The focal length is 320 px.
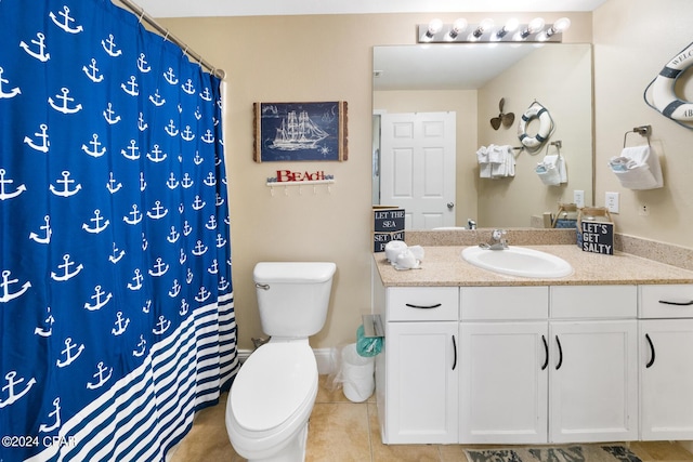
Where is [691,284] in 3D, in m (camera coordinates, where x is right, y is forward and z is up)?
(1.47, 1.37, -0.23)

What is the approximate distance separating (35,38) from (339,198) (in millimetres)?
1468

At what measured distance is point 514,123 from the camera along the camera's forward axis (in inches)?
78.5

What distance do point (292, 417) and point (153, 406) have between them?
0.62 metres

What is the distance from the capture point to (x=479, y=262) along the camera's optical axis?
162cm

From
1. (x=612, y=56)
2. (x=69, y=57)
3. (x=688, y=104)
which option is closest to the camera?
(x=69, y=57)

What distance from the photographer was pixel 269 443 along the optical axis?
3.67ft

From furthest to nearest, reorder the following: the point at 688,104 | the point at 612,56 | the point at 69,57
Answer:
the point at 612,56 → the point at 688,104 → the point at 69,57

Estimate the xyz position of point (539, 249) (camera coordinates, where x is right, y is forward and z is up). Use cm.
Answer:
(117, 195, -11)

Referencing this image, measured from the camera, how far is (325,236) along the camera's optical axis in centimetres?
208

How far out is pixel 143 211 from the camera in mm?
1303

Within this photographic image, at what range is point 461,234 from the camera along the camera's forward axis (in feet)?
6.72

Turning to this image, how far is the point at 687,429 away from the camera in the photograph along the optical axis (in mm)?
1415

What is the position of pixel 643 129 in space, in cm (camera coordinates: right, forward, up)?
(150, 162, 51)

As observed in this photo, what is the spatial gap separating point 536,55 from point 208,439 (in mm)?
2849

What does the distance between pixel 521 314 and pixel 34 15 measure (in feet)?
6.35

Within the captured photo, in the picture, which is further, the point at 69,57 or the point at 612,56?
the point at 612,56

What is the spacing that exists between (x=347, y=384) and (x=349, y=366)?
115 millimetres

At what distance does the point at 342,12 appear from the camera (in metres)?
1.96

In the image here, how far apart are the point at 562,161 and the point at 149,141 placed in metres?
2.26

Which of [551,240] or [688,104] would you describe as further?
[551,240]

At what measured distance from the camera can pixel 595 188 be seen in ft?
6.57

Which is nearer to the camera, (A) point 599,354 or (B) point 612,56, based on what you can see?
(A) point 599,354
